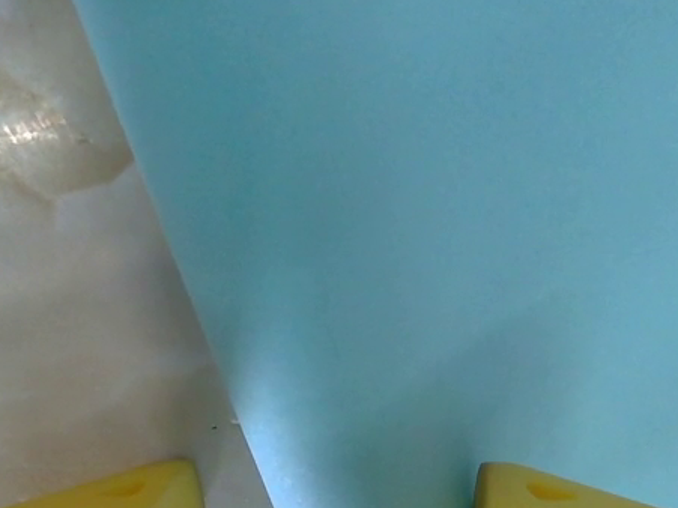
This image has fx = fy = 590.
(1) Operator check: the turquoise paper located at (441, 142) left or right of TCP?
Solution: My answer: right.
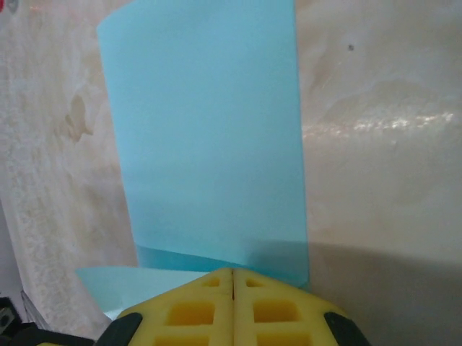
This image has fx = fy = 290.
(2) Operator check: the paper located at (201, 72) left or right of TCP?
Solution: My answer: left.
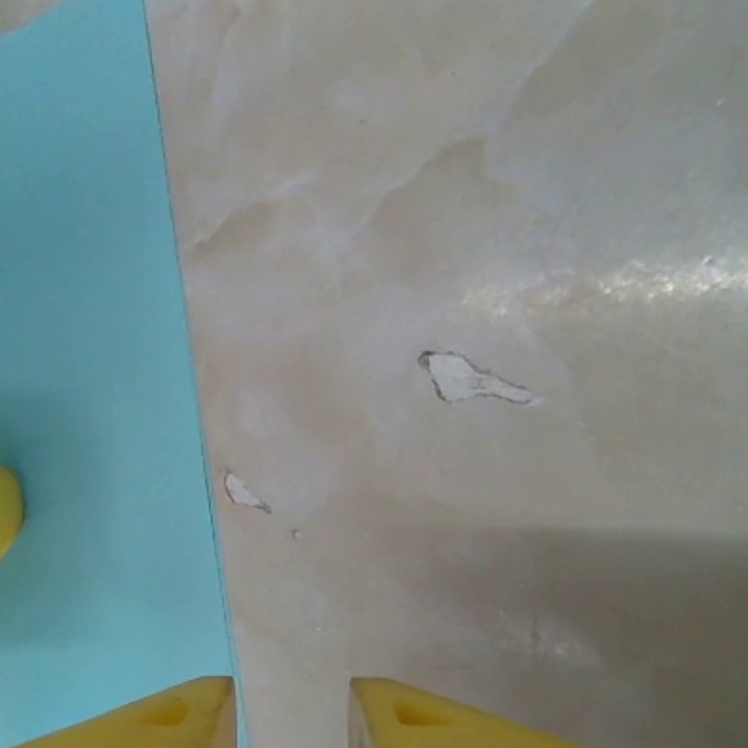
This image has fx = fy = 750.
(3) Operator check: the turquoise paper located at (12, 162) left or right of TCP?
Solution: My answer: left.
